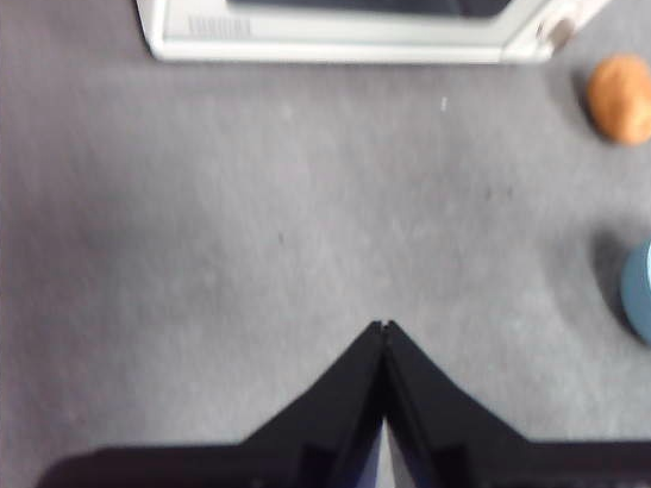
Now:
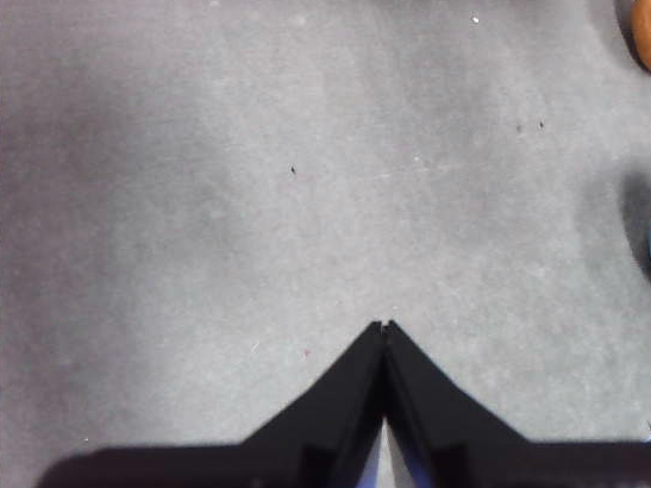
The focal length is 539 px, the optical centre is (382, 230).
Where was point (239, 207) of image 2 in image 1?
[231, 273]
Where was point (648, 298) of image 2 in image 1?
[624, 347]
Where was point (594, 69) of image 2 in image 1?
[556, 141]
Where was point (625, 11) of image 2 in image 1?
[582, 91]
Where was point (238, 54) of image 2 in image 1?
[231, 141]
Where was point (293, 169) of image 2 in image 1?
[281, 238]
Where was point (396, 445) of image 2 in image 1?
on the gripper
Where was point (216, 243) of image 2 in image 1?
[210, 305]
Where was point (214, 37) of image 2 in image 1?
[211, 128]
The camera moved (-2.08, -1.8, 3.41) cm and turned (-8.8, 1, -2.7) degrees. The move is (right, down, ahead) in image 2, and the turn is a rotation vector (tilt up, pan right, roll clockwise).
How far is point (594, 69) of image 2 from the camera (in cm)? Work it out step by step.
Match in image 1: (556, 141)
Lens distortion: small
With the camera's turn undone = (556, 141) rotated by (8.8, -1, 2.7) degrees = (558, 62)
Disparity in x = 558 - 594 = -36 px
Pixels from centre = 558 - 382 = 176 px
Depth = (focal length * move right - pixels from centre * move ahead) / disparity = (539 * (-2.08) - 176 * 3.41) / (-36) = (-1121.12 - 600.16) / (-36) = -1721.28 / (-36) = 47.8 cm
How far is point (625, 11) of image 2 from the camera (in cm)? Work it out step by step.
Match in image 1: (582, 91)
Lens distortion: small
With the camera's turn undone = (582, 91) rotated by (8.8, -1, 2.7) degrees = (590, 10)
Disparity in x = 590 - 625 = -35 px
Pixels from centre = 590 - 382 = 208 px
Depth = (focal length * move right - pixels from centre * move ahead) / disparity = (539 * (-2.08) - 208 * 3.41) / (-35) = (-1121.12 - 709.28) / (-35) = -1830.4 / (-35) = 52.3 cm
